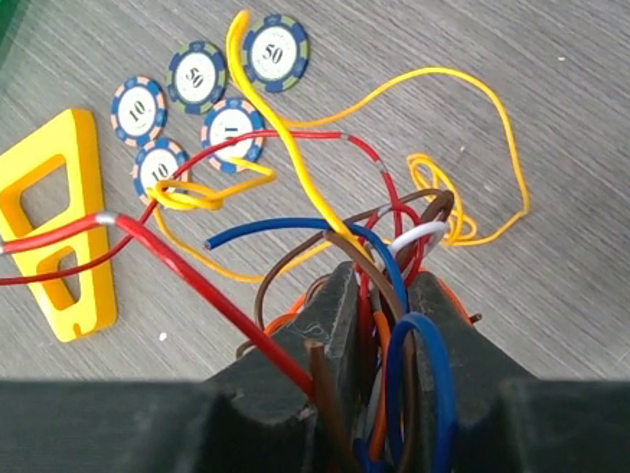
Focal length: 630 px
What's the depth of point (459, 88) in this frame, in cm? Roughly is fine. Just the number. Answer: 28
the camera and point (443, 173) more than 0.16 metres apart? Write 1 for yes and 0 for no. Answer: 1
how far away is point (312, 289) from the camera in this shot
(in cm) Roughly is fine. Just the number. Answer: 31
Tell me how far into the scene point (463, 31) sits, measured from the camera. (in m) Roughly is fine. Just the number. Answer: 0.28
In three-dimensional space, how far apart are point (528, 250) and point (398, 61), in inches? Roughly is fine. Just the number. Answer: 4
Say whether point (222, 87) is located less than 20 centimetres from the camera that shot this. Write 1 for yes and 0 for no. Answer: 0
